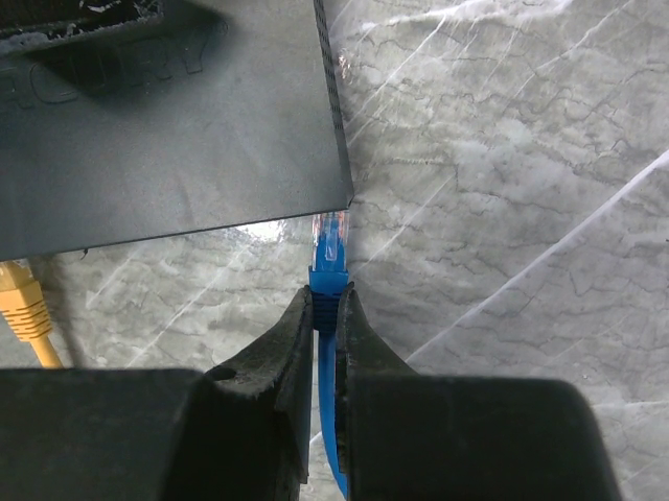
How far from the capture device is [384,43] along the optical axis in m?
0.13

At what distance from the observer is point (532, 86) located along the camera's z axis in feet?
0.42

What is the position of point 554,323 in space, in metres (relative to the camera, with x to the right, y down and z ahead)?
(0.077, 0.027, 0.148)

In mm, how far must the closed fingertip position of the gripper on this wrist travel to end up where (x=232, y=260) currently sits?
38

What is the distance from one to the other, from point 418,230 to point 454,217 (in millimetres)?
13

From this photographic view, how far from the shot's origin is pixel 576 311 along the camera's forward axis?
0.478ft

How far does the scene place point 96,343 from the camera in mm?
170

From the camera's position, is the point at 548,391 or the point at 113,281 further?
the point at 113,281

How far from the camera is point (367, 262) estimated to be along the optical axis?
14.9cm

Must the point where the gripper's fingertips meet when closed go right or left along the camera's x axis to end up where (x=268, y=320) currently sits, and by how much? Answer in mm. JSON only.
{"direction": "left", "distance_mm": 23}

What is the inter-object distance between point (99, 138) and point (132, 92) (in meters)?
0.02

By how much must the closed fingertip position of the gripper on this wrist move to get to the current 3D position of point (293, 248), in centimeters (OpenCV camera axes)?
(-1.3, -1.8, 0.1)

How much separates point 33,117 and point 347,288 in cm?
10.8

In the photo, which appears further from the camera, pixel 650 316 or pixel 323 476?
pixel 650 316

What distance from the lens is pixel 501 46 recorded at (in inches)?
4.94

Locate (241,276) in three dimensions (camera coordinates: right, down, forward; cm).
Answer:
(-3.8, 1.0, 15.5)

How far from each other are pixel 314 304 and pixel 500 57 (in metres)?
0.10

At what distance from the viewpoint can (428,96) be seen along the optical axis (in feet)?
0.43

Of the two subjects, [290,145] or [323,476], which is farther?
[290,145]

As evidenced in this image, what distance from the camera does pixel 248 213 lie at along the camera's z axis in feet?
0.40

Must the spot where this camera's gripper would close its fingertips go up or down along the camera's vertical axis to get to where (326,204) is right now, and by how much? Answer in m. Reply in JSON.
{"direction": "up", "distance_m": 0.031}

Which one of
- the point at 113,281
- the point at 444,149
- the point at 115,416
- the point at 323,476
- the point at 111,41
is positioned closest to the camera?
the point at 115,416

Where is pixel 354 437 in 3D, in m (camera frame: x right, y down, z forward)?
(0.001, 0.015, 0.032)

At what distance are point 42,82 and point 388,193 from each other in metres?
0.11

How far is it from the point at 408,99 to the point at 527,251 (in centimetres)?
6.6

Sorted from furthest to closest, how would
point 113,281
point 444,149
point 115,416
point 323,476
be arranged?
point 113,281
point 444,149
point 323,476
point 115,416

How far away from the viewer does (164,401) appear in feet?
0.11
